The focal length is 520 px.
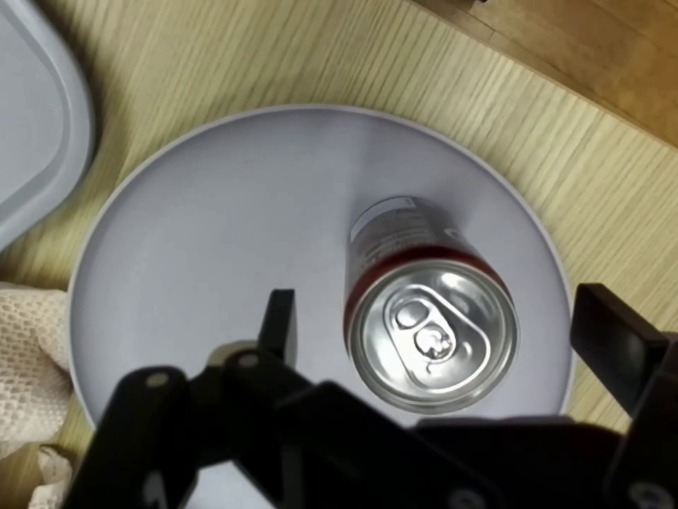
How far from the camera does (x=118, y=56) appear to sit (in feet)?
0.79

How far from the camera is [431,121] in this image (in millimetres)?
245

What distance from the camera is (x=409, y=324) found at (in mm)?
164

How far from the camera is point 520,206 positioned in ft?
0.81

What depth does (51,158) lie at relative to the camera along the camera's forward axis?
0.838 feet

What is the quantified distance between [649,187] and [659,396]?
19.5 centimetres

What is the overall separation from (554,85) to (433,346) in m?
0.15

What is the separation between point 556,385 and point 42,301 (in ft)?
0.92

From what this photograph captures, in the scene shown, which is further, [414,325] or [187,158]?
[187,158]

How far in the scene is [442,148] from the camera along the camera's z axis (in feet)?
0.79

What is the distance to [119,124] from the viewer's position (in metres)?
0.25

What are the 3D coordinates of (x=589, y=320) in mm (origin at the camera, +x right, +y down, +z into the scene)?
(72, 19, 149)

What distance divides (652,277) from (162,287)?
0.836 feet

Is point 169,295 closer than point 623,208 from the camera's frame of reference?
No

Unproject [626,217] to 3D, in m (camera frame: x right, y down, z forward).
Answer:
(0.142, -0.018, 0.255)

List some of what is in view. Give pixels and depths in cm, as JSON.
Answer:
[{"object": "round grey plate", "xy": [199, 206], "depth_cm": 25.9}]

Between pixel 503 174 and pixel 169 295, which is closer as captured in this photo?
pixel 503 174

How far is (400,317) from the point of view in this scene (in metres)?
0.16
